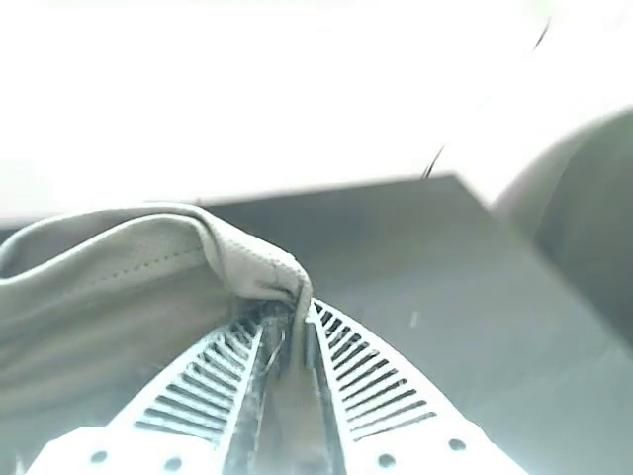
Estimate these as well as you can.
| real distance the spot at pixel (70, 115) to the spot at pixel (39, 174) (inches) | 3 |
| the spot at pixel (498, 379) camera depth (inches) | 16 |
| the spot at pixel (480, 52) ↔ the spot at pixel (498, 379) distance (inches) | 13 |
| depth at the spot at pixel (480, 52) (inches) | 19 |
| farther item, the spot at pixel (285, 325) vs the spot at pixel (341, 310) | spot at pixel (341, 310) |
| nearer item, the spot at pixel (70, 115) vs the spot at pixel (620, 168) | spot at pixel (70, 115) |
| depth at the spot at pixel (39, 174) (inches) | 17 |
